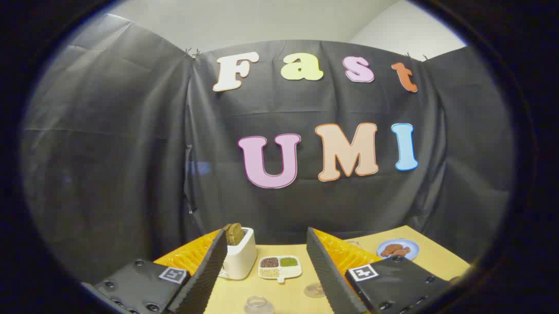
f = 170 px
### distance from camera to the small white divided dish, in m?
0.499 metres.

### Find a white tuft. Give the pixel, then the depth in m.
Not visible.

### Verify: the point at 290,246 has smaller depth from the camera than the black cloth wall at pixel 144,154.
No.

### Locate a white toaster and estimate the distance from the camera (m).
241,257, 0.430 metres

